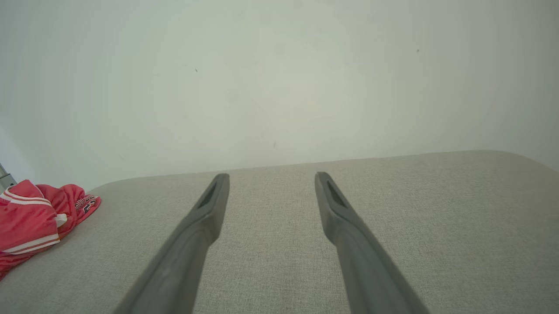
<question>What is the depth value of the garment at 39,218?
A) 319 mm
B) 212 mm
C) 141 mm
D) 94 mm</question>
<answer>A</answer>
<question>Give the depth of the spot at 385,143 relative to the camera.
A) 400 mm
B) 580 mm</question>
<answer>B</answer>
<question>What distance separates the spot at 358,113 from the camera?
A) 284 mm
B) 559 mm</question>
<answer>B</answer>
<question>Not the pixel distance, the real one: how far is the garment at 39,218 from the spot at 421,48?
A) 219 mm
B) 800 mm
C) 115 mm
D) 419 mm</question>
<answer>B</answer>
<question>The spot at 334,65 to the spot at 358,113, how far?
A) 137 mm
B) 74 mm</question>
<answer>A</answer>
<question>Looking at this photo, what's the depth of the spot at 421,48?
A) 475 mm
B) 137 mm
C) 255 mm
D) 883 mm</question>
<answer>A</answer>
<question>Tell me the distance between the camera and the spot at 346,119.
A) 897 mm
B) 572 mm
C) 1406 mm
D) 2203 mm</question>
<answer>B</answer>
